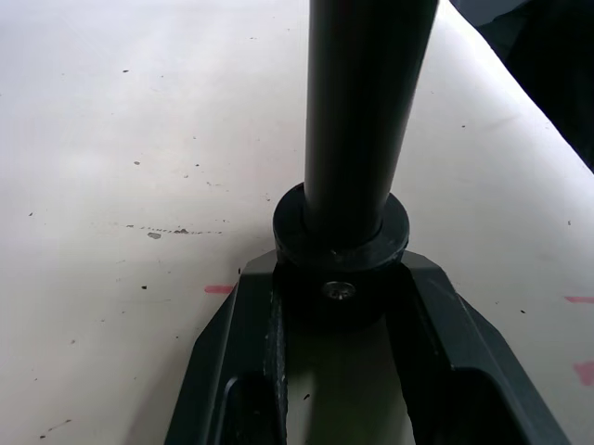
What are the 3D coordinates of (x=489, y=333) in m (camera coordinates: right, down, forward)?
(0.034, 0.020, 0.064)

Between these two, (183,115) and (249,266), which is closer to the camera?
(249,266)

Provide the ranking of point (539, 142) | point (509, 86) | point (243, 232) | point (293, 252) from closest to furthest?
point (293, 252), point (243, 232), point (539, 142), point (509, 86)

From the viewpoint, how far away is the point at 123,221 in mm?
118

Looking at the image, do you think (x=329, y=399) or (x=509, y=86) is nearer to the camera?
(x=329, y=399)

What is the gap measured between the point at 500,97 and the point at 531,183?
6.5 centimetres

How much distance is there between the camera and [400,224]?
2.96 inches

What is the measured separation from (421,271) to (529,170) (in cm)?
9.6

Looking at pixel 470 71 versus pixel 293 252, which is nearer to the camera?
pixel 293 252

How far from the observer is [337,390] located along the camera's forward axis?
0.272 ft

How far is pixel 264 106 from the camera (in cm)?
16.7

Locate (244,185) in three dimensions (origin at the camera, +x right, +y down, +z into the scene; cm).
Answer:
(-1.9, -1.2, 13.0)

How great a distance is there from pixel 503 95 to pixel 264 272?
0.545ft

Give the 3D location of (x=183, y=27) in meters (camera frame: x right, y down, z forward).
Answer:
(-0.071, -0.119, 0.227)

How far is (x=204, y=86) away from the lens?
178mm

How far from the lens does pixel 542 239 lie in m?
0.115

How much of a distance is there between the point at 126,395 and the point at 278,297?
4.3 cm

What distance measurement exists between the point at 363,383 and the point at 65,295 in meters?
0.082

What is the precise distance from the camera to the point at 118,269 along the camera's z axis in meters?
0.105

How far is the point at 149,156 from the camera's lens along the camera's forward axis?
0.140 meters

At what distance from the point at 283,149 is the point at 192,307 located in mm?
73

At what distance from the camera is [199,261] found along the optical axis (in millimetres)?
107

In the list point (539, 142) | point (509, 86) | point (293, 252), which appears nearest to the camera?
point (293, 252)
